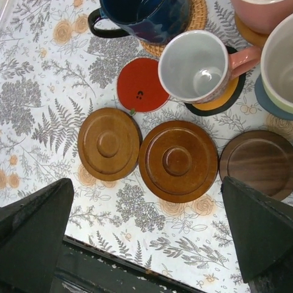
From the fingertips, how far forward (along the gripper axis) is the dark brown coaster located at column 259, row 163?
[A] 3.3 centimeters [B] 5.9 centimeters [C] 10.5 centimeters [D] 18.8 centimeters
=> C
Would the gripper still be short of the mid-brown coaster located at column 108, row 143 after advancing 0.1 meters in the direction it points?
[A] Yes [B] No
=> A
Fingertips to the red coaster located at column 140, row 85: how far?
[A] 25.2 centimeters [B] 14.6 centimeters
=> A
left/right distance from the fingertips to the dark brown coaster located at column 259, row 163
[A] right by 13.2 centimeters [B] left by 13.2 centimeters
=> A
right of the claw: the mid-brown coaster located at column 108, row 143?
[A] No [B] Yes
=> A
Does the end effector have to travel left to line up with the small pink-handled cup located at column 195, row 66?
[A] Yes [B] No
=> B
